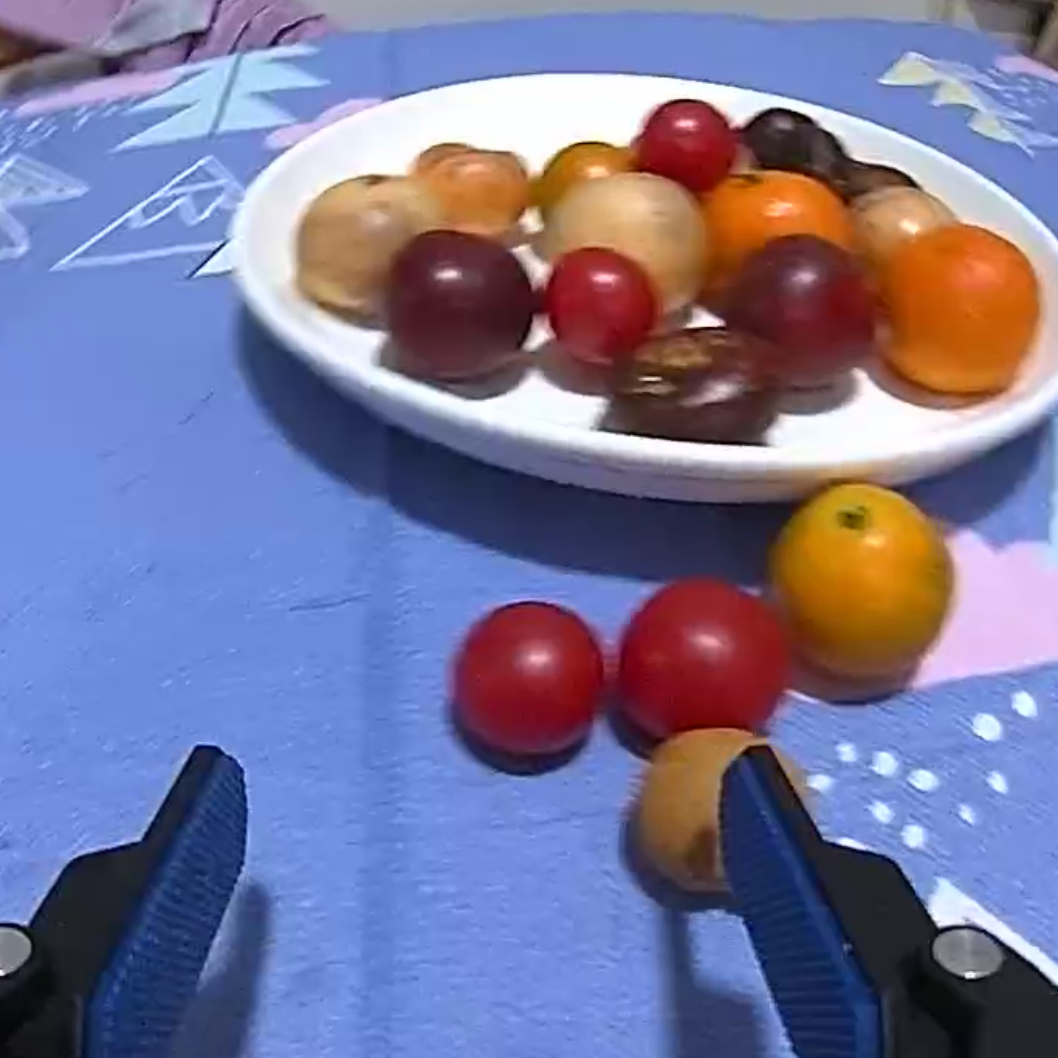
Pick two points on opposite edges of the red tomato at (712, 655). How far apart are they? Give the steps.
True size ≈ 3.0 cm
Opposite edges: (617, 663), (787, 649)
Apparent size = √((787 - 617)² + (663 - 649)²) = 171 px
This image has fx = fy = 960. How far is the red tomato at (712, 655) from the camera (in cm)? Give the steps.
Depth = focal length × true size / apparent size = 960 × 3.0 / 171 = 16.8 cm
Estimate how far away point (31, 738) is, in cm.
17.2
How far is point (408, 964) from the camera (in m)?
0.141
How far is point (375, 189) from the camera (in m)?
0.245
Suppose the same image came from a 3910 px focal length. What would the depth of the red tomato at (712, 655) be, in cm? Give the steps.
Depth = focal length × true size / apparent size = 3910 × 3.0 / 171 = 68.6 cm
